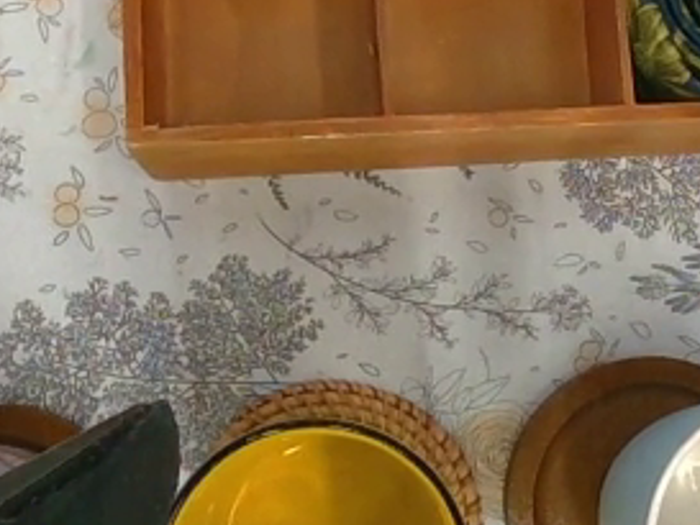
How far away does the orange compartment box at x=252, y=11 sit from the point where this was shot? In mm, please.

398 millimeters

How far away does point x=347, y=341 sit from the point where this was shot? In mm, please.

381 millimeters

How far away does point x=473, y=405 sit from the point where this was shot? In mm, please.

376 millimeters

How far away does point x=485, y=444 sit from the point where this was shot? In mm, please.

374 millimeters

How far away does point x=603, y=270 sit from the point where this was shot? In mm, please.

383 millimeters

How far away does point x=621, y=349 sit from the point where this was shot? In mm, please.

378 millimeters

How far away does point x=378, y=195 sit from the point where this was shot? In mm, please.

390 millimeters

